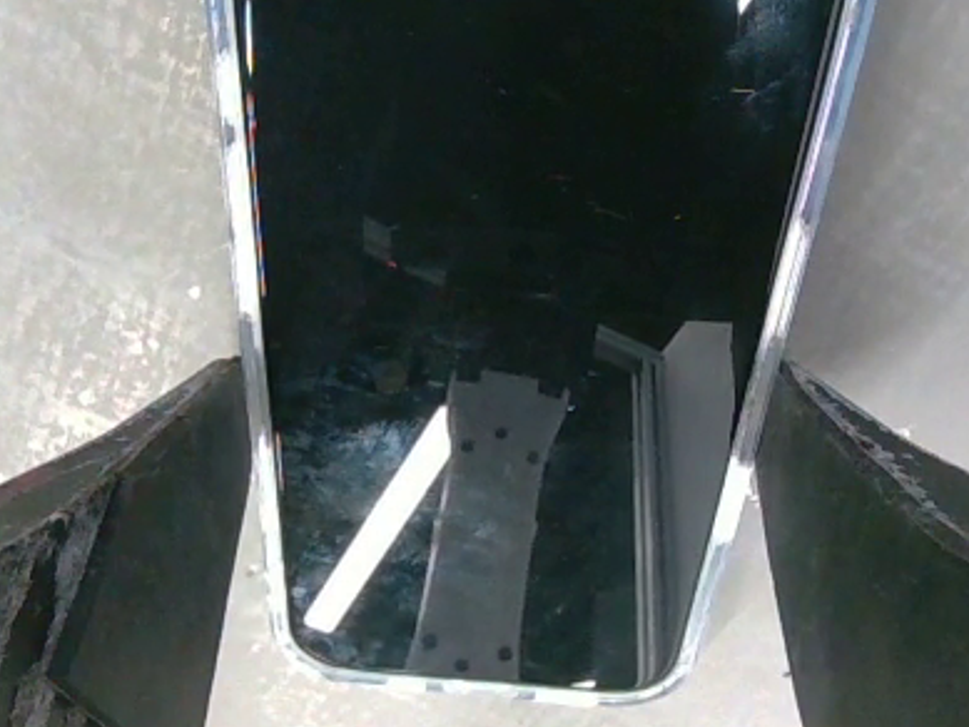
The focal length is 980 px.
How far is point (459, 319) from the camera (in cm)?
13.3
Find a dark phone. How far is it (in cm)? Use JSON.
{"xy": [539, 56], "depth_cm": 11.4}
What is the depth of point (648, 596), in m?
0.160
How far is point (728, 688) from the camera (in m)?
0.192
